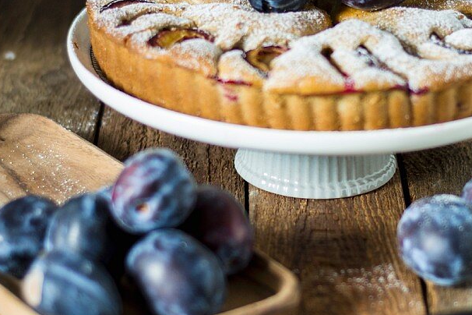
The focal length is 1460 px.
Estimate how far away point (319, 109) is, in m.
0.71
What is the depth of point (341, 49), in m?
0.73
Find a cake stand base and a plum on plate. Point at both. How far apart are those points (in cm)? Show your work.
Cake stand base: at (314, 172), depth ≈ 76.5 cm
Plum on plate: at (177, 276), depth ≈ 60.9 cm
Gap across the image ≈ 6.9 cm
Depth gap = 76.5 − 60.9 = 15.6 cm
Straight-line distance = √(gap across the image² + depth gap²) = √(6.9² + 15.6²) = 17.1 cm
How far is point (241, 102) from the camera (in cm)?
71.6
